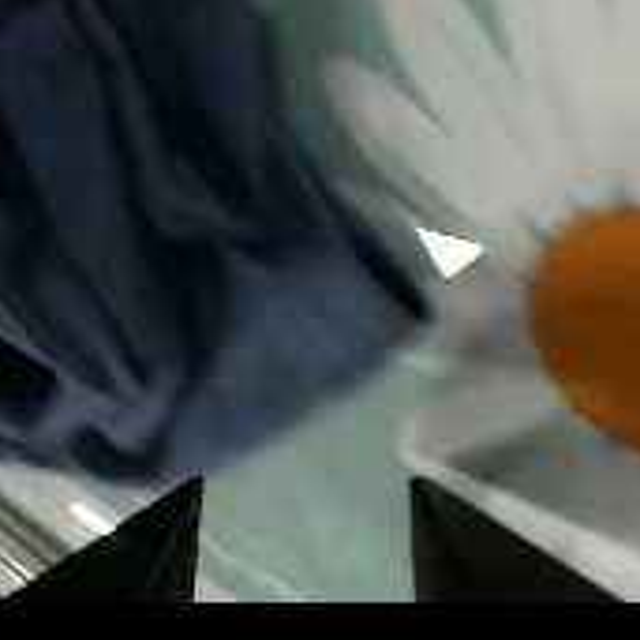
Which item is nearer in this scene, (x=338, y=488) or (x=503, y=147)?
(x=503, y=147)

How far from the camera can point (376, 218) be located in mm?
142

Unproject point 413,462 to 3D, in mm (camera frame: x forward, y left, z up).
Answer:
(169, -18, -28)

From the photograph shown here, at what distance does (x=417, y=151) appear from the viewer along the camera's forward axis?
0.129 metres

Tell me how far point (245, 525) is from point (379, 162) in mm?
135

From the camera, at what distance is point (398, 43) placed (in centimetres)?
12.2

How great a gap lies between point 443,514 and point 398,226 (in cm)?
6.3

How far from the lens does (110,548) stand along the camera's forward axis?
0.488ft

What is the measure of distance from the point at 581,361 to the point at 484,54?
0.046 m

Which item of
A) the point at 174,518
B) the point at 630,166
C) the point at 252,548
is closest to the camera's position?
the point at 630,166

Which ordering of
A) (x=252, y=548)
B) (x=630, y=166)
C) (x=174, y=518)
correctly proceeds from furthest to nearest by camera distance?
(x=252, y=548)
(x=174, y=518)
(x=630, y=166)

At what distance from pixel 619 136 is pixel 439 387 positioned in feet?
0.196

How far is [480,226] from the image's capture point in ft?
0.421

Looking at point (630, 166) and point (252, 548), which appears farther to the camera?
point (252, 548)

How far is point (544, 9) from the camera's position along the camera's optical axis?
10.5 cm

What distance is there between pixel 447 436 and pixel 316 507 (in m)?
0.059

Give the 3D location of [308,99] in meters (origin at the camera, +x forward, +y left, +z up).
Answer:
(0.138, 0.002, 0.035)

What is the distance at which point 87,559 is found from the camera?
0.144 m

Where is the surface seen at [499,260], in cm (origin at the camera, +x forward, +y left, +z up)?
(12.9, -2.7, 0.9)

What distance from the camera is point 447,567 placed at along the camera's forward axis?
0.164 meters

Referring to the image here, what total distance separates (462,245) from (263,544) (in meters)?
0.133

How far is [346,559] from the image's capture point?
20.9cm

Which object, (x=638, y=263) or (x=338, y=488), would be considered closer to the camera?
(x=638, y=263)
